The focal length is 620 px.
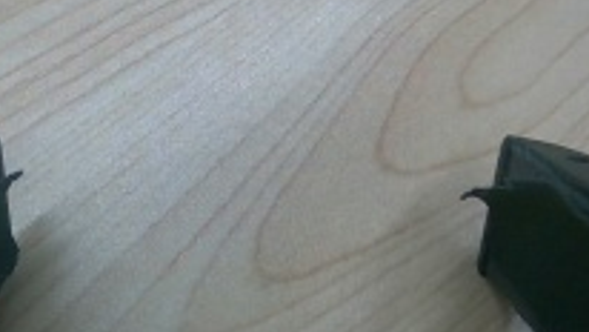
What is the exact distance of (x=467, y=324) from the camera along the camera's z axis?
4.41 inches

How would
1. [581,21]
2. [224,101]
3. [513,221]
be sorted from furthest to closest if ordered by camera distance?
[581,21] → [224,101] → [513,221]

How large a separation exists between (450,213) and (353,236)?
19 mm

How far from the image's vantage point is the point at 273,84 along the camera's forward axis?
12.0 centimetres

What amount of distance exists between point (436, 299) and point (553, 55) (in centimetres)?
5.6

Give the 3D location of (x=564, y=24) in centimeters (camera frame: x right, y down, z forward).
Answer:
(5.4, -2.9, 13.7)

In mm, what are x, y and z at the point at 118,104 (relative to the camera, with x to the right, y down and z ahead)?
(-34, -12, 115)

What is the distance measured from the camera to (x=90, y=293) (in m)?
0.104

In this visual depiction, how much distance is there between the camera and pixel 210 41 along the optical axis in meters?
0.123

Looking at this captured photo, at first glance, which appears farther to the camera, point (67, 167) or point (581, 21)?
point (581, 21)

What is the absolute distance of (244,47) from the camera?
0.404 feet

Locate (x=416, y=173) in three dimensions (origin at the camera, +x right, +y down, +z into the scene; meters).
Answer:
(0.021, 0.001, 0.117)

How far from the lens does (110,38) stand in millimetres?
120

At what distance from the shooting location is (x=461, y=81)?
0.417 feet

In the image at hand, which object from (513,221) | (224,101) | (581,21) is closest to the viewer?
(513,221)

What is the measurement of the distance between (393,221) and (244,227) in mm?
27

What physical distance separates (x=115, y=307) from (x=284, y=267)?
3.0 centimetres

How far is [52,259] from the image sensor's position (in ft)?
0.345

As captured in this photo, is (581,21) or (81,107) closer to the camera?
(81,107)

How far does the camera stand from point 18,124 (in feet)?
0.371

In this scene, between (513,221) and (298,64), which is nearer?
(513,221)

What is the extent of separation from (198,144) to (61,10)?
0.135ft
